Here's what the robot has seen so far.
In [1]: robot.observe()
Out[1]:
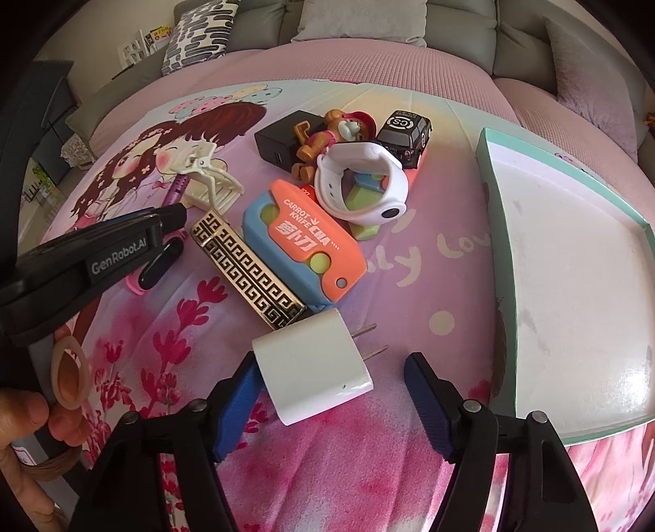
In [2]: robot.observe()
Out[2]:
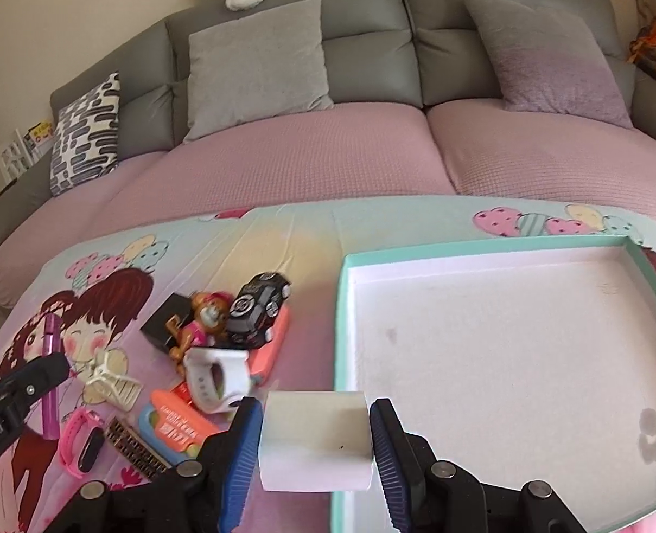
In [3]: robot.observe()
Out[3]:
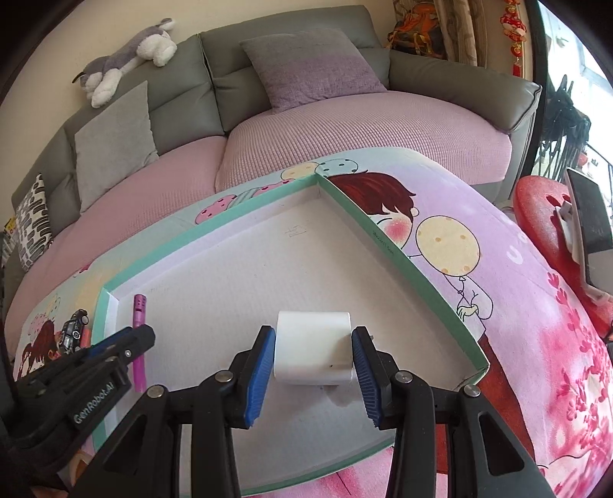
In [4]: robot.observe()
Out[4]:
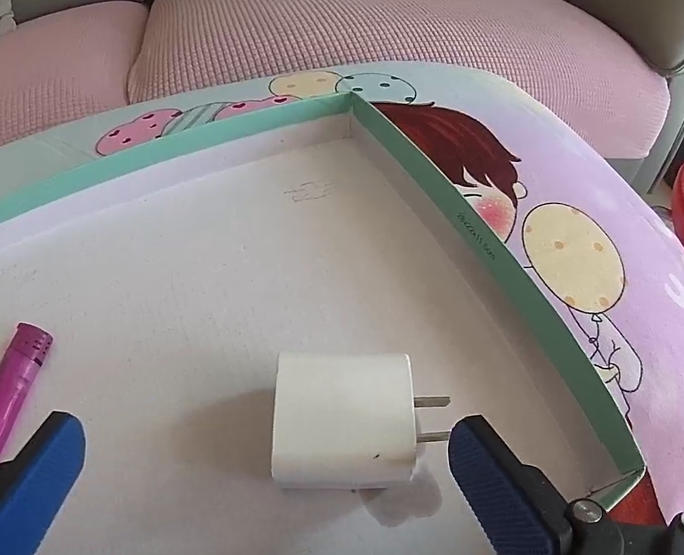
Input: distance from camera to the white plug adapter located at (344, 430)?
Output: 0.118 metres
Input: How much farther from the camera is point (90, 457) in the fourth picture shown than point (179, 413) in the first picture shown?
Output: 0.062 metres
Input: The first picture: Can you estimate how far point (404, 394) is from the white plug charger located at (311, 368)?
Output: 0.049 metres
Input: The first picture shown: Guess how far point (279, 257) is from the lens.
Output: 0.122 metres
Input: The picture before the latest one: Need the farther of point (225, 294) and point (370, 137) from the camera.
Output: point (370, 137)
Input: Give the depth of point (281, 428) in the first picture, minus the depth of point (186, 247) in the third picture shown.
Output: -0.117 metres
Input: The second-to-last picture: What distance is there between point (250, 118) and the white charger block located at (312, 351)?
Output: 0.819 metres
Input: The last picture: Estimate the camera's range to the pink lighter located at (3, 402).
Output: 0.129 metres
